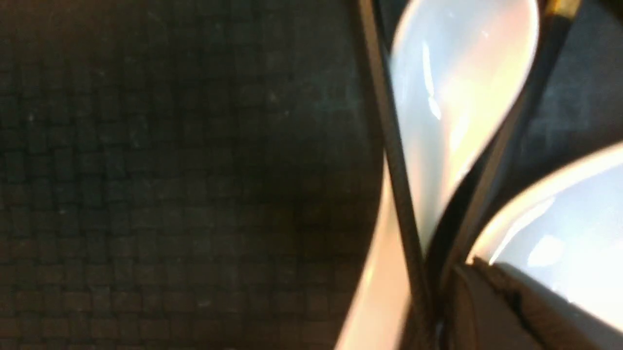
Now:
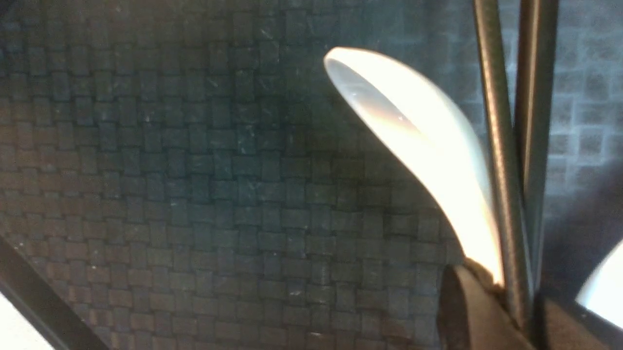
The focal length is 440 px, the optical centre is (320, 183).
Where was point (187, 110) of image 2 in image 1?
[73, 104]
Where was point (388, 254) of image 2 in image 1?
[302, 249]
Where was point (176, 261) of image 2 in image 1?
[68, 277]
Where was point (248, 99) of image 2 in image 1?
[138, 87]
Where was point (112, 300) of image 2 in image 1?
[1, 329]
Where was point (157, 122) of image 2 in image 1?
[42, 121]
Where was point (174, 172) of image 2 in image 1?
[62, 175]
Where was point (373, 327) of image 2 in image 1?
[293, 335]
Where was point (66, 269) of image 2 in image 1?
out of view
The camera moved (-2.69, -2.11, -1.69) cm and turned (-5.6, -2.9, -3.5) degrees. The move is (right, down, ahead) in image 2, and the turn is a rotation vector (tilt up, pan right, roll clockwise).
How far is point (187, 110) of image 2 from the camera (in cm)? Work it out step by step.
Same point in image 1: (73, 104)
Lens distortion: small
Without the rotation = (73, 104) rotated by (5.6, 2.9, 3.5) degrees = (103, 47)
Disparity in x = 103 − 187 = -84 px
Pixels from centre = 103 − 320 = -217 px
Depth = (focal length × move right − pixels from centre × move ahead) ÷ disparity = (440 × (-2.69) − (-217) × (-1.69)) ÷ (-84) = (-1183.6 − 366.73) ÷ (-84) = -1550.33 ÷ (-84) = 18.5 cm
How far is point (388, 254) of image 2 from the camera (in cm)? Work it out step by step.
Same point in image 1: (302, 249)
Lens distortion: small
Without the rotation = (302, 249) rotated by (5.6, 2.9, 3.5) degrees = (322, 205)
Disparity in x = 322 − 388 = -66 px
Pixels from centre = 322 − 320 = 2 px
Depth = (focal length × move right − pixels from centre × move ahead) ÷ disparity = (440 × (-2.69) − 2 × (-1.69)) ÷ (-66) = (-1183.6 − (-3.38)) ÷ (-66) = -1180.22 ÷ (-66) = 17.9 cm
